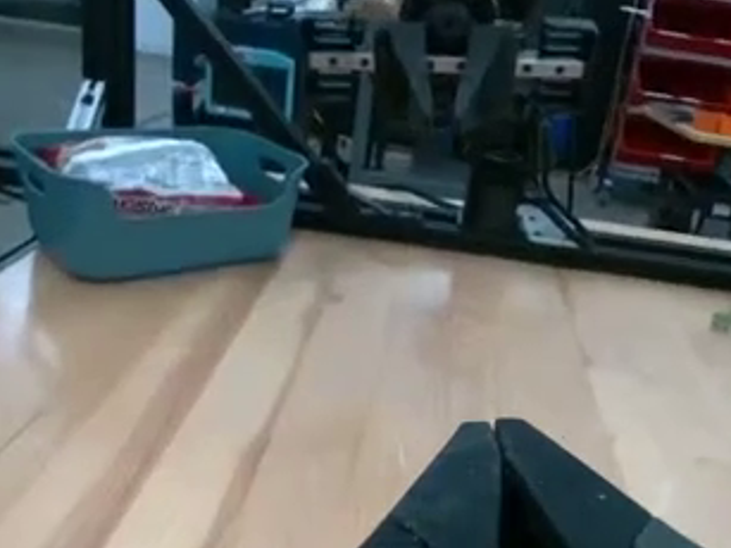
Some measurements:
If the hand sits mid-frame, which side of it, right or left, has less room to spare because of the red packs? left
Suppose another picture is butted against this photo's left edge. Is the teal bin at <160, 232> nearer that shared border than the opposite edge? yes
